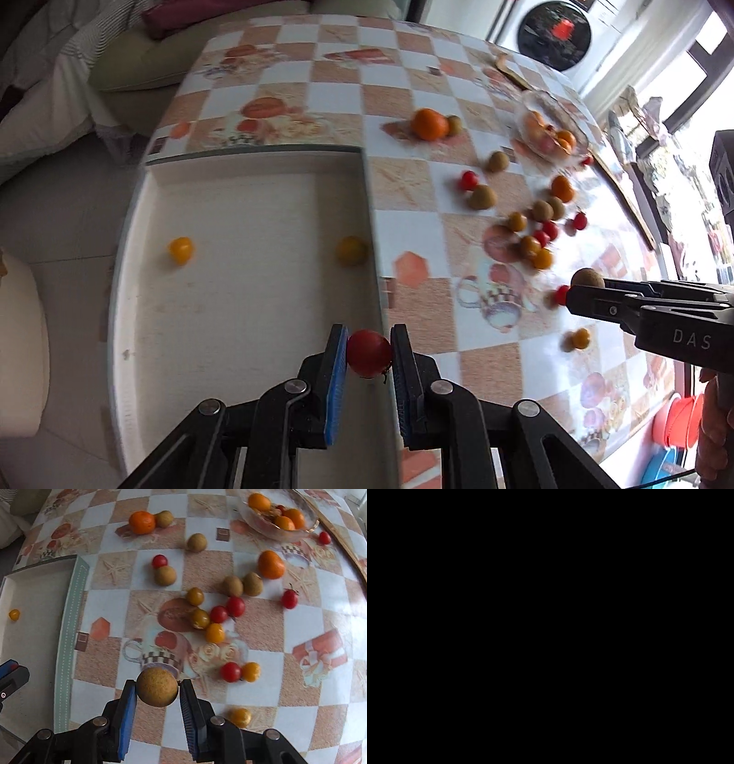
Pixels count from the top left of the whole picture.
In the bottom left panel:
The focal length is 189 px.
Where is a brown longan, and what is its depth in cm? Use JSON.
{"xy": [156, 687], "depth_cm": 10.4}
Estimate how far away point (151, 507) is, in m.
0.257
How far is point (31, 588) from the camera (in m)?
0.284
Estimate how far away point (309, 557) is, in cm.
18.9
